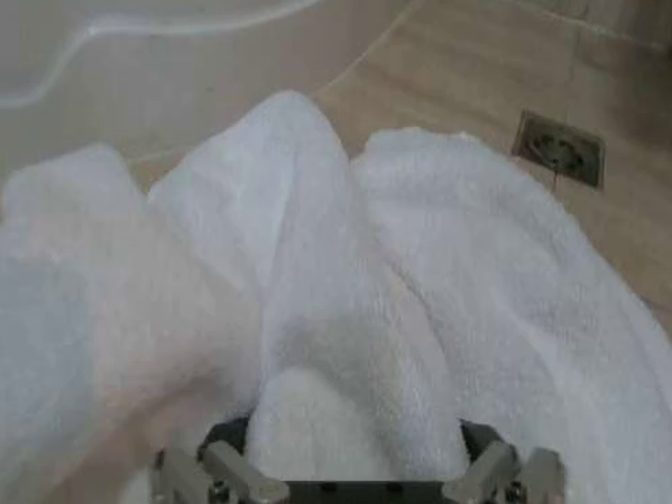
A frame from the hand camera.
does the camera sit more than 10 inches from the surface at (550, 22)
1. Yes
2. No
1. Yes
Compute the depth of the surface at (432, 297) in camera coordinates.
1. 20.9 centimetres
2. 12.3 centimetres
1. 20.9 centimetres
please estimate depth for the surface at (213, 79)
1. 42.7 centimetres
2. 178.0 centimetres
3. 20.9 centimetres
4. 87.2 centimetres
1. 42.7 centimetres
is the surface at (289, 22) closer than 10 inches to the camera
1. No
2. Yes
1. No
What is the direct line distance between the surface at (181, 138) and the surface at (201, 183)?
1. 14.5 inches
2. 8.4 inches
2. 8.4 inches
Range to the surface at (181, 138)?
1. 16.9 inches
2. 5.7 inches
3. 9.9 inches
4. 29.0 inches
1. 16.9 inches
